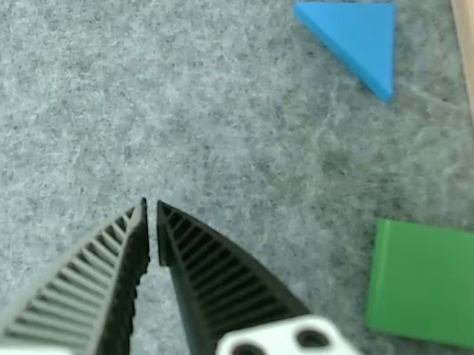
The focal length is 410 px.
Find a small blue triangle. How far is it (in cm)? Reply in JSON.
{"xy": [356, 30], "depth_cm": 14.6}
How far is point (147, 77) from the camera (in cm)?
16.7
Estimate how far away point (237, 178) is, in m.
0.154
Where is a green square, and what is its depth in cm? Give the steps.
Location: (428, 294)
Opposite edges: (425, 339), (440, 228)
Span in the image = sqrt((440 - 425)**2 + (339 - 228)**2) = 112 px
Real span ~ 3.4 cm
Depth = focal length * real span / span in the image = 410 * 3.4 / 112 = 12.4 cm
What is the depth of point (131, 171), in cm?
16.2
